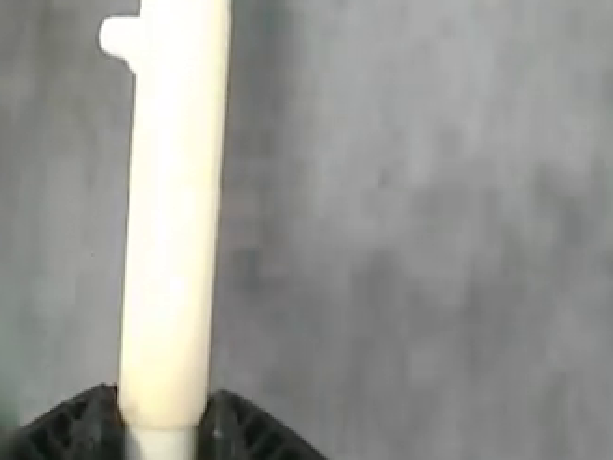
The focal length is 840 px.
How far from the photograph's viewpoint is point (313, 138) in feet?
0.449

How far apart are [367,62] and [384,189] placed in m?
0.020

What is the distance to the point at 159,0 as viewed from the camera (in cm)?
11.0

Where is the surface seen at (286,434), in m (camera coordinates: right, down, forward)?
(-0.003, 0.027, 0.110)

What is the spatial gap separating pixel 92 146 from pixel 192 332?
38mm

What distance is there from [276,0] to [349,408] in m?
0.068

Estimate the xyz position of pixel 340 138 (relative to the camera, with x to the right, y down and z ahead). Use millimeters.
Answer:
(5, -15, 137)

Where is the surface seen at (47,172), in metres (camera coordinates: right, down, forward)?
(-0.041, -0.009, 0.132)

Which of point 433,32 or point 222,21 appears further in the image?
point 433,32

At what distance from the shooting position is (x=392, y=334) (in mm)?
142

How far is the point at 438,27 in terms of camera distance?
137 mm

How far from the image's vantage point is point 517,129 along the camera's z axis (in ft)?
0.462

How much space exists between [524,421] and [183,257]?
70 mm

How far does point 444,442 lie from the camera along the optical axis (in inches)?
5.73

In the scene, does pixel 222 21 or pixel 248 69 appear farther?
pixel 248 69

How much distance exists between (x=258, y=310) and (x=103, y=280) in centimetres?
2.6

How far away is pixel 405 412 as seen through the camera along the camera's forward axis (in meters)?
0.144

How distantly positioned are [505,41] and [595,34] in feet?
0.046

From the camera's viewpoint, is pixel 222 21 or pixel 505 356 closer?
pixel 222 21

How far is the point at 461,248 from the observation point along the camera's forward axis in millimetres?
142

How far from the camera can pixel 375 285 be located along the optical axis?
141 mm
